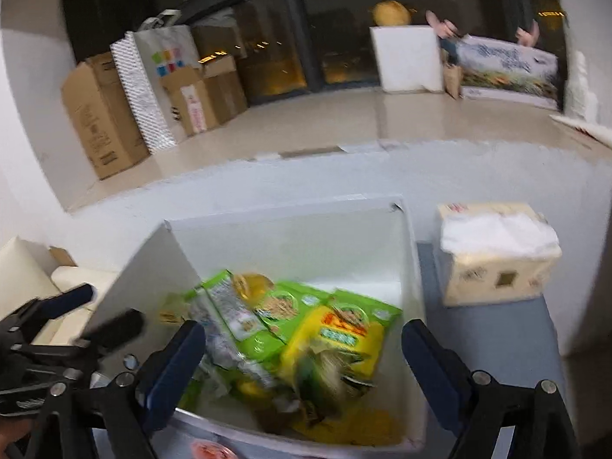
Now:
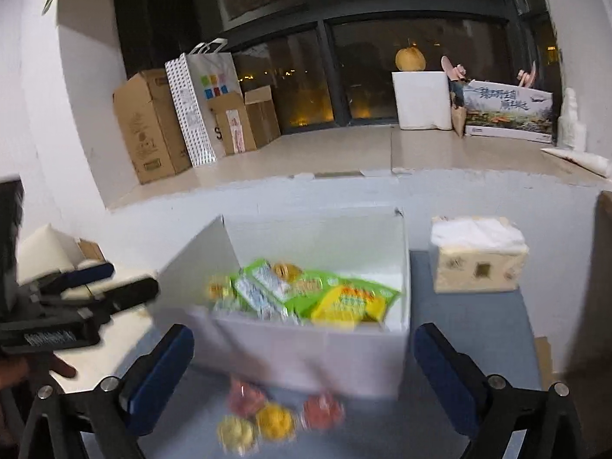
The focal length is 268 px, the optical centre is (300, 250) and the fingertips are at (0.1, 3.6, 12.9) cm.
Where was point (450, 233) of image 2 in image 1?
[467, 235]
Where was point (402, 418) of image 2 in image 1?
out of view
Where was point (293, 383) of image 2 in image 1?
[270, 441]
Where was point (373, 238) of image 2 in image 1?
[362, 240]
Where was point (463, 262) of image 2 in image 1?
[483, 272]
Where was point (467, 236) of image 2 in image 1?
[490, 239]
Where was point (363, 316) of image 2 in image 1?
[354, 356]
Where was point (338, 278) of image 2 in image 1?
[318, 294]
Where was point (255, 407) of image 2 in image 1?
out of view
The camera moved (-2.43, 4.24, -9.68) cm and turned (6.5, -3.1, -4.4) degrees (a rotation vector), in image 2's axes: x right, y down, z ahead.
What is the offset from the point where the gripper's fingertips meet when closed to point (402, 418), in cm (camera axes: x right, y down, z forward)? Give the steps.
Same point in image 1: out of view, so can't triangulate
Estimated depth ≈ 21.2 cm
Right of the camera ≈ 10.1 cm
Down from the camera ≈ 16.6 cm
Offset = (right, down, depth) − fingertips = (10.1, 16.6, 21.2) − (0.1, 3.6, 12.9) = (10.0, 13.0, 8.3) cm
Would closing now pinch that exact spot? no
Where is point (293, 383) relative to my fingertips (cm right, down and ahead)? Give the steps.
Same point in image 1: (270, 441)
Lens distortion: too large to triangulate
Estimated depth ≈ 26.0 cm
Right of the camera ≈ -0.8 cm
Down from the camera ≈ 14.2 cm
Offset = (right, down, depth) − fingertips = (-0.8, 14.2, 26.0) − (0.1, 3.6, 12.9) = (-0.9, 10.6, 13.1) cm
Would closing now pinch that exact spot? no
